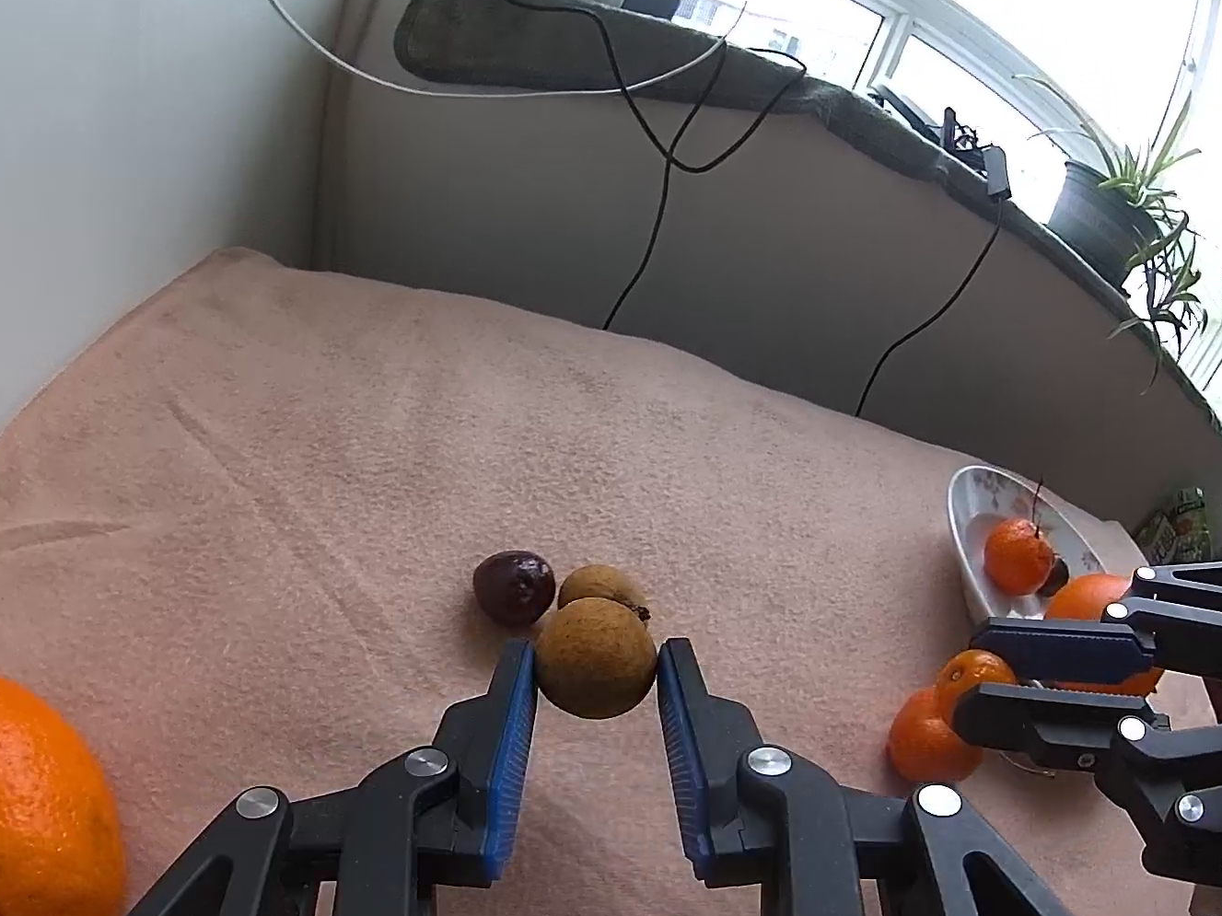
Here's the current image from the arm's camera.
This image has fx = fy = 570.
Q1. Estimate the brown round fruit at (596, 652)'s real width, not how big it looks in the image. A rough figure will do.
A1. My estimate is 25 mm.

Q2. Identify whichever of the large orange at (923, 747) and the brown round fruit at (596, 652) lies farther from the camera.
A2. It's the large orange.

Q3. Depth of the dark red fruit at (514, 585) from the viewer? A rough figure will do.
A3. The depth is 159 mm.

